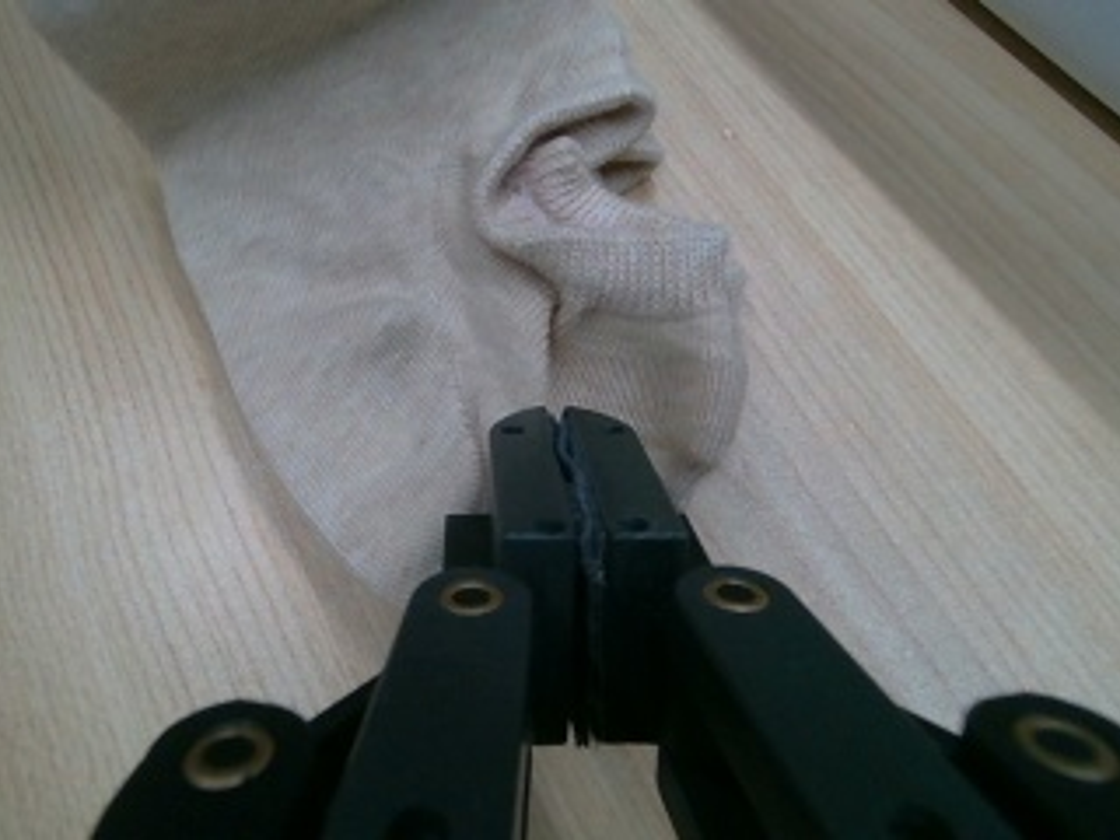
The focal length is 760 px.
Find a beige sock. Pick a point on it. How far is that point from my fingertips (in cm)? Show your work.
Where the fingertips would meet: at (548, 464), depth ≈ 11.2 cm
Beige sock: at (404, 148), depth ≈ 13.0 cm
Ahead = object depth − fingertip depth = 13.0 − 11.2 = 1.8 cm
Right of the fingertips ≈ -2.3 cm
Down from the fingertips ≈ -5.3 cm
Distance = √(ahead² + right² + down²) = √(1.8² + (-2.3)² + (-5.3)²) = 6.1 cm
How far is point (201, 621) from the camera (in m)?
0.113
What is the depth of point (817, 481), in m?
0.118
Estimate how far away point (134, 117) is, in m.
0.131
